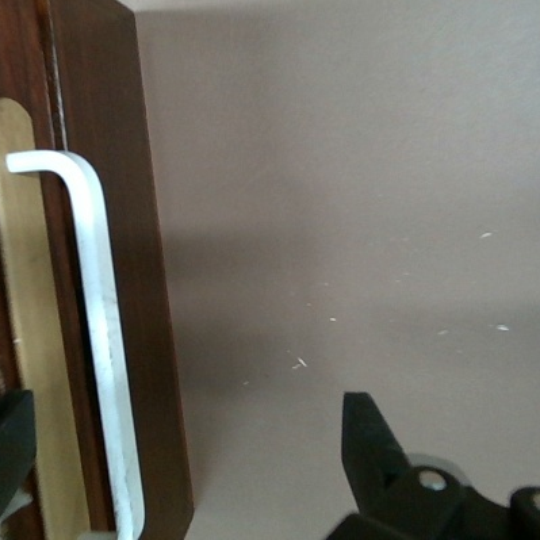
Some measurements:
**how do i move the hand so it points straight at the handle at (110, 339), left/right and up/down**
left 0.03m and up 0.01m

**How much does the wrist need to advance for the fingertips to be even with the handle at (110, 339)?**
around 0.04m

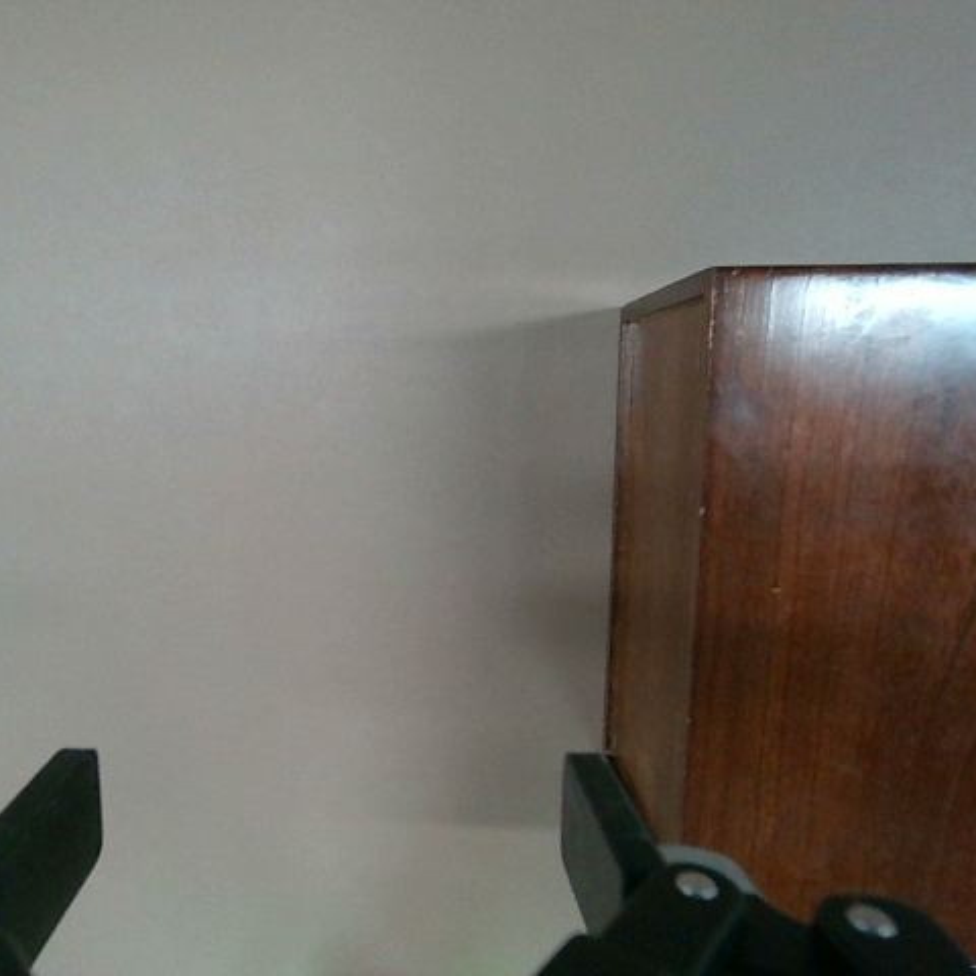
**How much does the wrist need to advance for the fingertips to be even with the box at (832, 590)?**
around 0.21m

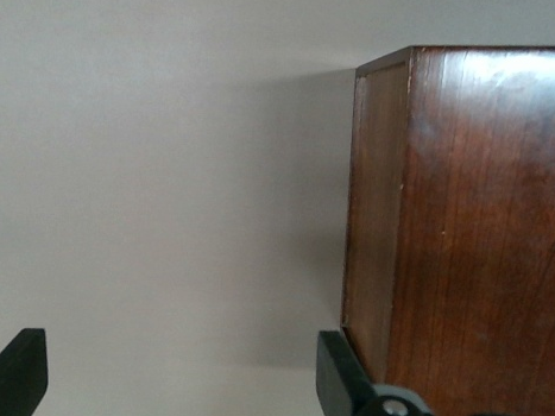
**How much does the wrist need to advance for the fingertips to be even with the box at (473, 237)?**
around 0.22m

